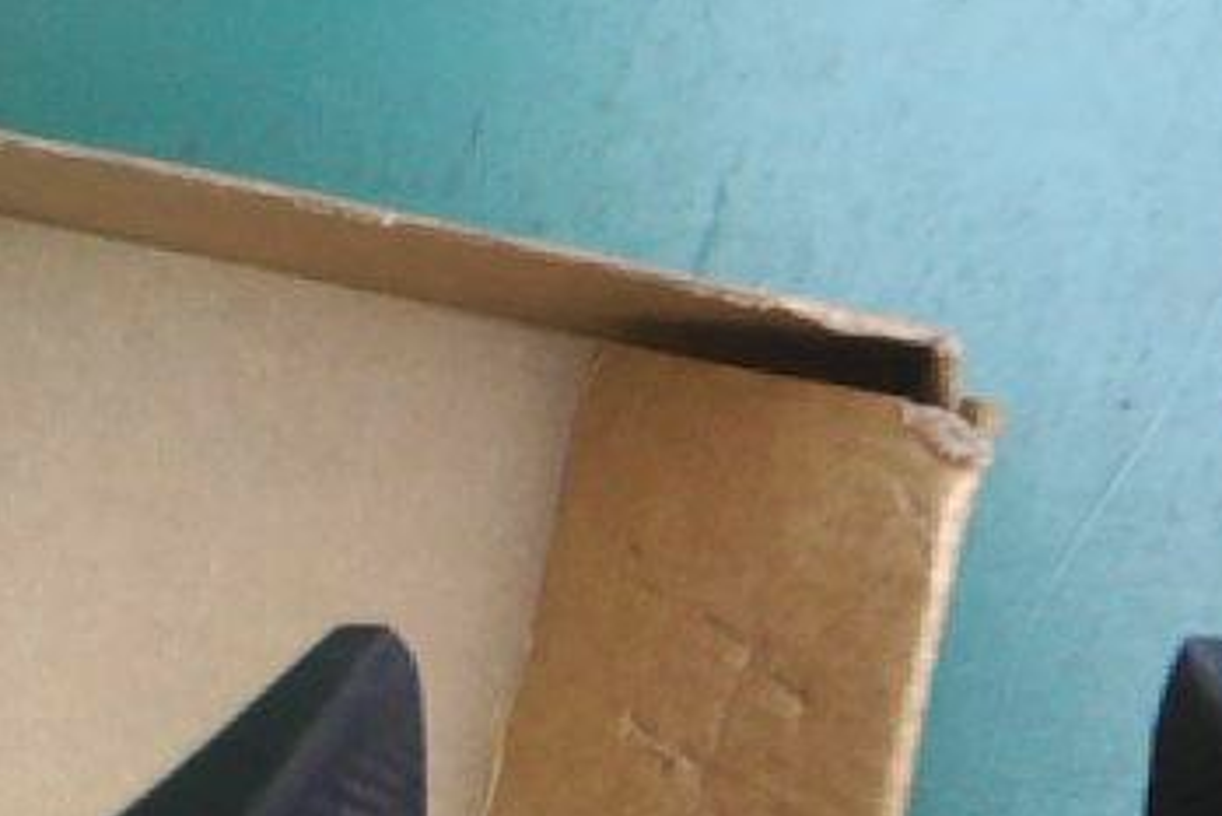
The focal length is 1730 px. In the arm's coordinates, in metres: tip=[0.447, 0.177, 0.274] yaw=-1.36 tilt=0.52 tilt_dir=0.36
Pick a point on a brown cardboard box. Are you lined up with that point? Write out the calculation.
Brown cardboard box: pixel (43, 436)
Going straight down, the gripper lands at: (831, 677)
Offset right in the image ≈ -0.139 m
Offset up in the image ≈ 0.033 m
Image right, in the arm's axes = (cos(yaw), sin(yaw)) = (cos(-1.36), sin(-1.36)) = (0.209, -0.978)
Image up, in the arm's axes = (-sin(yaw), cos(yaw)) = (0.978, 0.209)
Move = offset right × image right + offset up × image up = -0.139 × (0.209, -0.978) + 0.033 × (0.978, 0.209) = (0.003, 0.143) m
Target = tip + move = (0.447, 0.177) + (0.003, 0.143) = (0.450, 0.320) m
Distance to move = √(0.003² + 0.143²) = 0.143 m
Lined up (within 0.02 m)? 0.143 ≥ 0.02, so no
